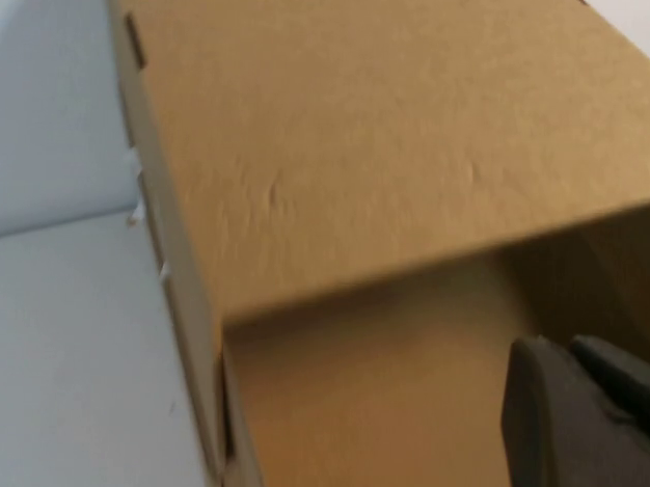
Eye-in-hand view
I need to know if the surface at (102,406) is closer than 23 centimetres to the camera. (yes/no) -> no
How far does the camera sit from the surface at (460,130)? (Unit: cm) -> 30.6 centimetres
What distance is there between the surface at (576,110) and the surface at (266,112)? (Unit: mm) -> 157 millimetres
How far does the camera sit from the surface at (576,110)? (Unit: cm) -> 32.4 centimetres
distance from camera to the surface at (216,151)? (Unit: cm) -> 28.1 centimetres
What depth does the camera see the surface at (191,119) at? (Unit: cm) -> 29.3 centimetres
